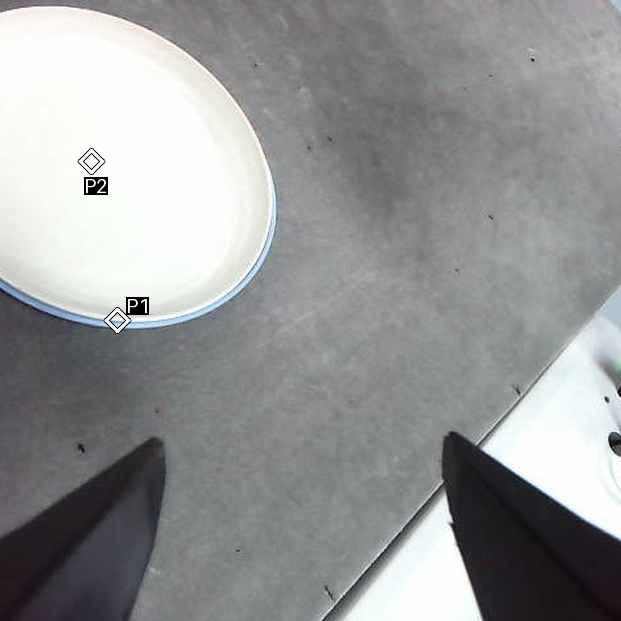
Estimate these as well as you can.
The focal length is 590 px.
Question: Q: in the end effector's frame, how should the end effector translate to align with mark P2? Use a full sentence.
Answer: Pointing the fingers straight at mark P2 calls for a shift of 134 millimeters to the left and 30 millimeters up.

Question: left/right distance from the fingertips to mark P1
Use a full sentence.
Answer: The left/right displacement of mark P1 relative to the tool tip is 105 millimeters to the left.

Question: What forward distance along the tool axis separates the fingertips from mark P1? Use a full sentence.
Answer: Projected onto the approach axis, the distance from the fingertips to mark P1 comes to 195 millimeters.

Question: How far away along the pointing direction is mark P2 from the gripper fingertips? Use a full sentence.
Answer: In the gripper's forward direction, the gap from the tips to mark P2 measures 270 millimeters.

